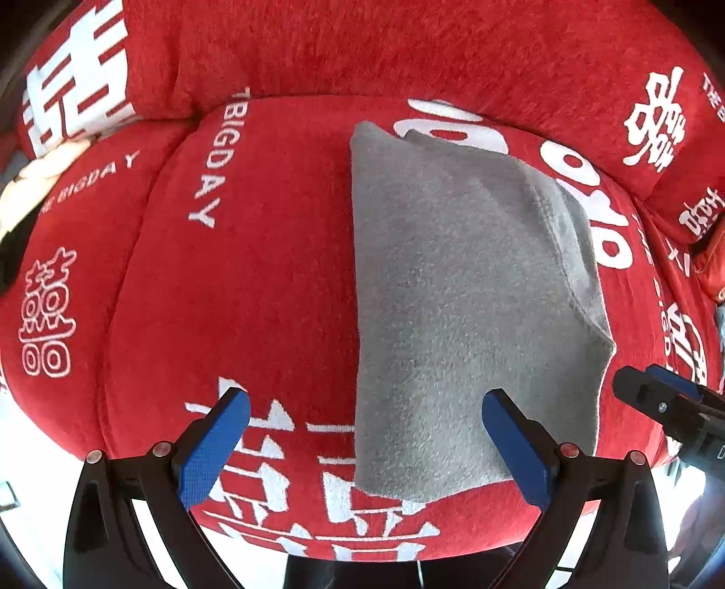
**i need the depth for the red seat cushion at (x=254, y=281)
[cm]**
21.8

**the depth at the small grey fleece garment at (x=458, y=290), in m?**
0.170

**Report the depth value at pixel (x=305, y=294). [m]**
0.217

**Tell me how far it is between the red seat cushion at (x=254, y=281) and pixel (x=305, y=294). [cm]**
4.6

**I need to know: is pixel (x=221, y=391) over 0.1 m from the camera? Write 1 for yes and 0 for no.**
1

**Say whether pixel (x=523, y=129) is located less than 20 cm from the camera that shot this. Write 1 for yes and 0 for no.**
0

